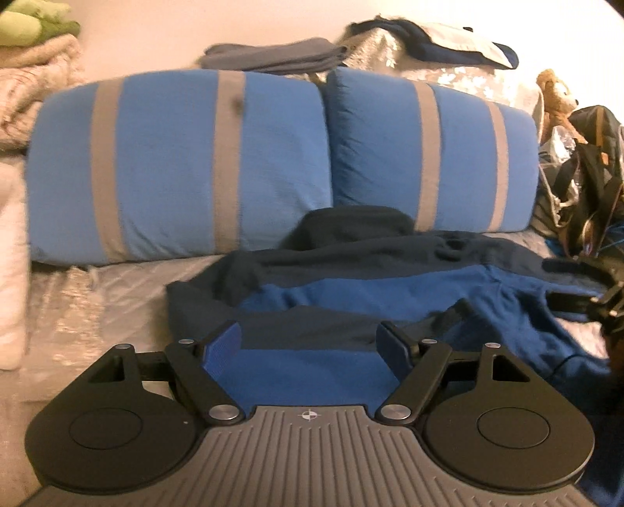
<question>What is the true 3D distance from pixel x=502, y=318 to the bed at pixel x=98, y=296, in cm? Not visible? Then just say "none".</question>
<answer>They're about 63.3 centimeters apart.</answer>
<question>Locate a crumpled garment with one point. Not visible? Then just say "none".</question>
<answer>x=390, y=289</answer>
